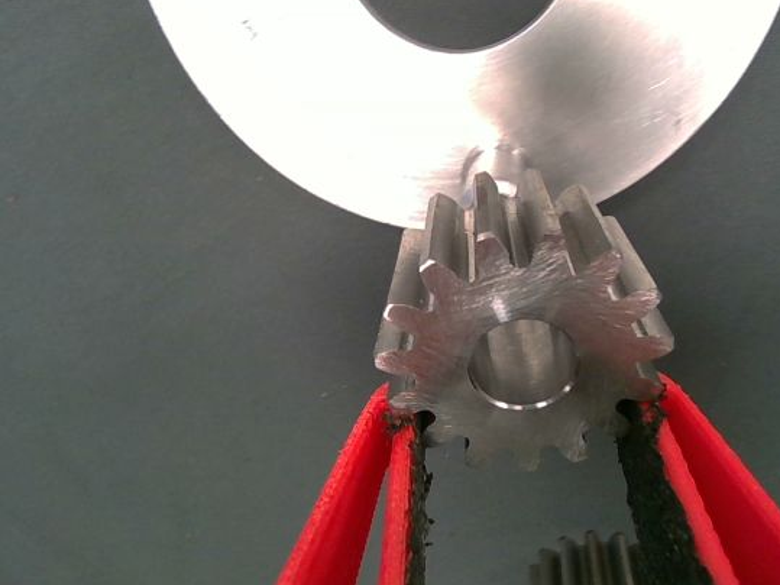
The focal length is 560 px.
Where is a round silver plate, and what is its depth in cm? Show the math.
Pixel: (378, 120)
Endpoints: (180, 59), (750, 59)
Apparent size = 750 − 180 = 570 px
True size ≈ 12.4 cm
Distance = focal length × true size / apparent size = 560 × 12.4 / 570 = 12.2 cm
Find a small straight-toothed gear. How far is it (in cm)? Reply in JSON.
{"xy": [544, 309], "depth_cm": 7.2}
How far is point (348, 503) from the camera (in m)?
0.066
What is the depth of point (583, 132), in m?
0.126
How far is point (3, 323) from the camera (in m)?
0.168
